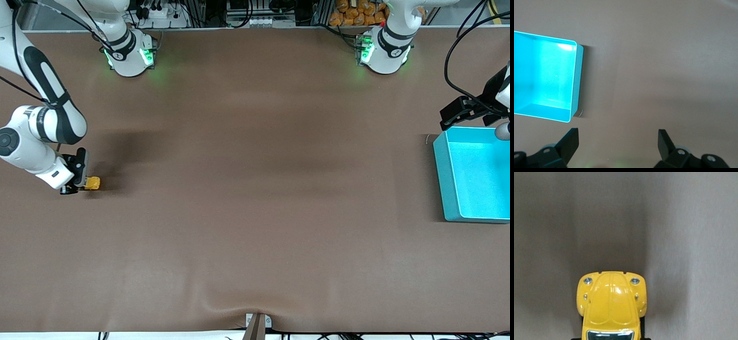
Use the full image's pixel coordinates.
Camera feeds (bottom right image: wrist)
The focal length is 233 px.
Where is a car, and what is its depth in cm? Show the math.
Location: (611, 335)
Endpoints: (581, 339), (639, 339)
Apparent size = 639 - 581 = 58 px
Real size ≈ 3.2 cm
Distance from the camera = focal length * real size / apparent size = 233 * 3.2 / 58 = 12.9 cm
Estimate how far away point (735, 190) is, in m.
0.160
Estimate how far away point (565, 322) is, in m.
0.178
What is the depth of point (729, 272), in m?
0.170
